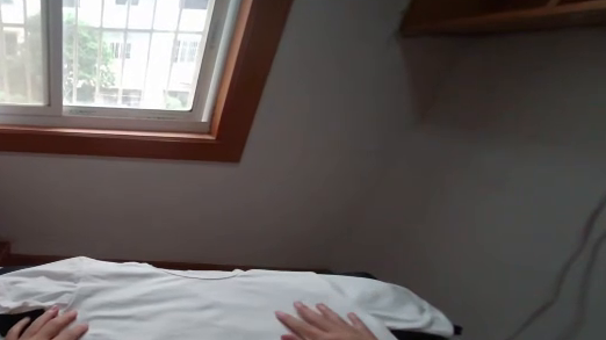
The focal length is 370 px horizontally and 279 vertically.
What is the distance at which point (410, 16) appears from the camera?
1252 millimetres

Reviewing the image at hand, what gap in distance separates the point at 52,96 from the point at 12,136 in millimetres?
219

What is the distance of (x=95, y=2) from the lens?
6238 millimetres

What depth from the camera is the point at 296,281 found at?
2.021ft

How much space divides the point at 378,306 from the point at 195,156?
82.4 cm

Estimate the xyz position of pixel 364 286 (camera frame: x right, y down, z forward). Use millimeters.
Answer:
(91, 235, 656)

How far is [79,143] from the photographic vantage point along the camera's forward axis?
105.8 cm

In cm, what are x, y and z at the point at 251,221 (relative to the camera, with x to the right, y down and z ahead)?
(-15.2, 23.1, 138.7)

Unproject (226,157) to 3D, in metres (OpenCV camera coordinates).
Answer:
(-0.223, -0.063, 1.283)

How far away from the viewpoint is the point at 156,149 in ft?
3.880

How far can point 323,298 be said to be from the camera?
584mm

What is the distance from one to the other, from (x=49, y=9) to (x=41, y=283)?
1039mm

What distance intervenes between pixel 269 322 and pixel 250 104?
0.909 meters

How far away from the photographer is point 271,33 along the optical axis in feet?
3.855

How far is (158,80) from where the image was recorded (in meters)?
6.435

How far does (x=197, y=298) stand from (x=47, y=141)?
0.897 m

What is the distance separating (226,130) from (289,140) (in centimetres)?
20.0

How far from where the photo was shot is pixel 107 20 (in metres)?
6.268
